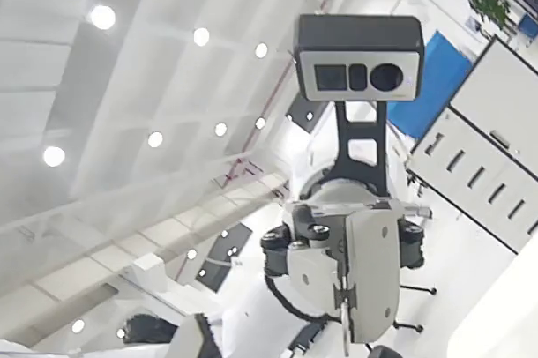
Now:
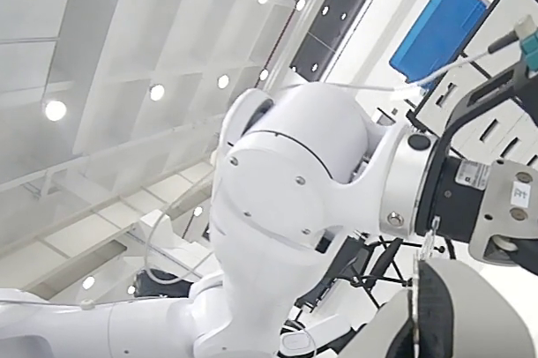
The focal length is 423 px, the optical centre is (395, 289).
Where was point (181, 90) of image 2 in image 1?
[178, 137]
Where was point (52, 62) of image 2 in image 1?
[52, 109]
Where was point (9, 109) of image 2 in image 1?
[8, 154]
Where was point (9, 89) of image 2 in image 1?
[9, 135]
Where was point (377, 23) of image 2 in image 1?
hidden
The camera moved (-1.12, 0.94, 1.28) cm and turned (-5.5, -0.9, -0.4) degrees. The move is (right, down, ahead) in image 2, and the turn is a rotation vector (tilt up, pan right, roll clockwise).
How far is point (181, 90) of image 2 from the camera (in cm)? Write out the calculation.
Match in image 1: (178, 137)
Lens distortion: too large to triangulate
Estimated depth ≈ 500.7 cm
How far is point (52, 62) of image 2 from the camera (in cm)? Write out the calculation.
Match in image 1: (52, 109)
Lens distortion: too large to triangulate
Estimated depth ≈ 325.0 cm
